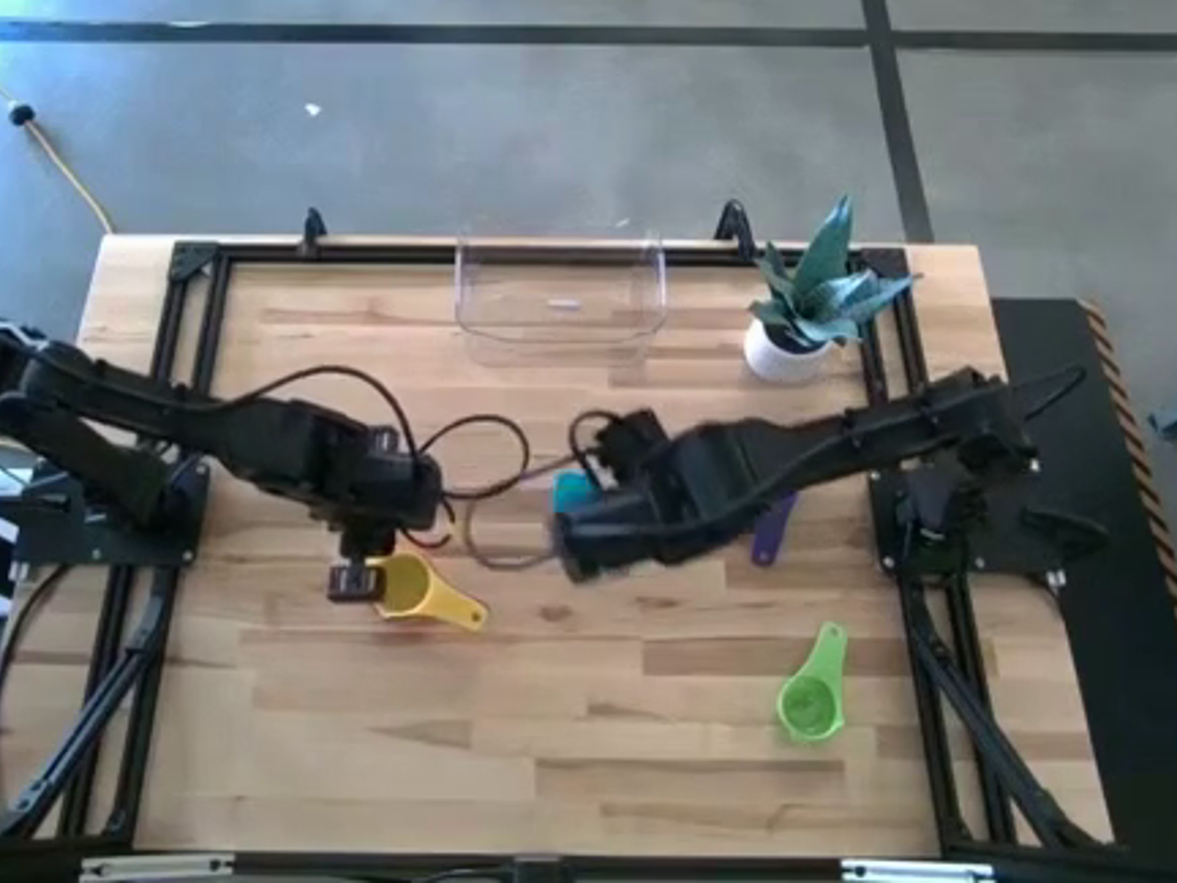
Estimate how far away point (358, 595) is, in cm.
82.8
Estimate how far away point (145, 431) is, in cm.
68.8
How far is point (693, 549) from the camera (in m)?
0.602
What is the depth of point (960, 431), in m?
0.609
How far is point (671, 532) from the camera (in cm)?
61.0
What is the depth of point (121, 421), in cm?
67.2
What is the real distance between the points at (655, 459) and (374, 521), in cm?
31.2
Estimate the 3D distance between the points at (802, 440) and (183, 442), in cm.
47.5
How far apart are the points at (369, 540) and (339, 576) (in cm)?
4.8
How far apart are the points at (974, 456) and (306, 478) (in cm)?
51.5
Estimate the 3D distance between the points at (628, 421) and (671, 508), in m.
0.135
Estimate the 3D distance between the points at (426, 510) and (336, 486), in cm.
8.2
